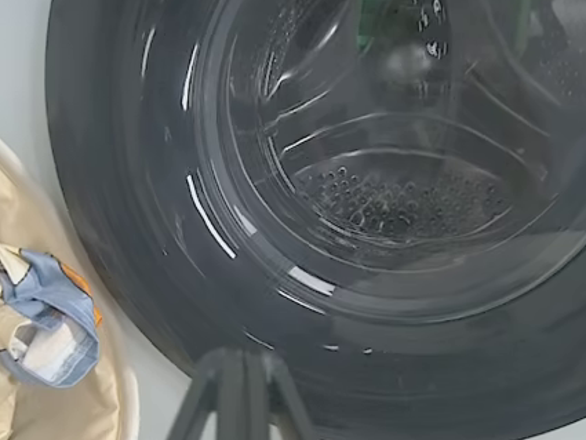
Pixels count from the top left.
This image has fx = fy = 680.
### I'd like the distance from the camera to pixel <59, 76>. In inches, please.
I'd estimate 18.5 inches.

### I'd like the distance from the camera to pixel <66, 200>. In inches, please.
I'd estimate 19.6 inches.

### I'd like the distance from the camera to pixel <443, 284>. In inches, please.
I'd estimate 20.1 inches.

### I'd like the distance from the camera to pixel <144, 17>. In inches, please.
I'd estimate 18.2 inches.

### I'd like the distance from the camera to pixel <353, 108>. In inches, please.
I'd estimate 20.0 inches.

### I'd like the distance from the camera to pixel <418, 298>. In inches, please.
I'd estimate 20.2 inches.

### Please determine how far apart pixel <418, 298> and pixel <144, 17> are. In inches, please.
I get 11.0 inches.

